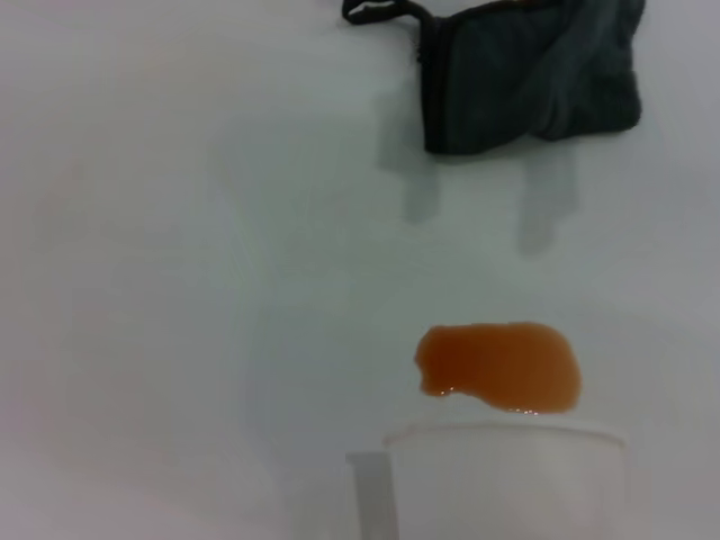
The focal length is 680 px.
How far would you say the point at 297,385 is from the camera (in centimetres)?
25.9

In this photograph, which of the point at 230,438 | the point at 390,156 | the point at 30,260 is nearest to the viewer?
the point at 230,438

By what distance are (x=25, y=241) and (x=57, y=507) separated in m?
0.112

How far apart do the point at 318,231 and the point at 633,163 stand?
0.150 metres

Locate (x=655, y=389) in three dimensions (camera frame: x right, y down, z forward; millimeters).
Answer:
(115, 44, 263)

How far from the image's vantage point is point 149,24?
1.162ft

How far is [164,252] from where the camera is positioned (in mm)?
286

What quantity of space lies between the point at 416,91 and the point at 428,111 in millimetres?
22

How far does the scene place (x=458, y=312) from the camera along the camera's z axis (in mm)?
277

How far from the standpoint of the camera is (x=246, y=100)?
1.084 ft

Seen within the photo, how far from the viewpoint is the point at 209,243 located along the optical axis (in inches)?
11.38

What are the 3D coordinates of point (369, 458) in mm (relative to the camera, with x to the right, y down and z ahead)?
(6, 66, 246)

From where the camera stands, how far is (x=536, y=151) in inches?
12.62

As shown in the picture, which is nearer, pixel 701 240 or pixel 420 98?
pixel 701 240

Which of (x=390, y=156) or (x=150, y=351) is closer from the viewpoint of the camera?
(x=150, y=351)

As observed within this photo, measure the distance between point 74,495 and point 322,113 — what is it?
0.196 metres

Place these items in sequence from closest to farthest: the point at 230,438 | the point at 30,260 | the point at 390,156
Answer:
the point at 230,438 < the point at 30,260 < the point at 390,156

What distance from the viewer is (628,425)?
25.6 centimetres

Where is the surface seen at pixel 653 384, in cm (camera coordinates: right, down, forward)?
(11.5, 4.2, 26.4)

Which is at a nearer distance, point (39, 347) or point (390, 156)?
point (39, 347)

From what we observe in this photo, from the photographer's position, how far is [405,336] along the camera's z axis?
0.887 ft

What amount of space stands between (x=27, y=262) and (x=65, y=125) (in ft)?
0.242

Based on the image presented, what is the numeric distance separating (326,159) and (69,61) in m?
0.139
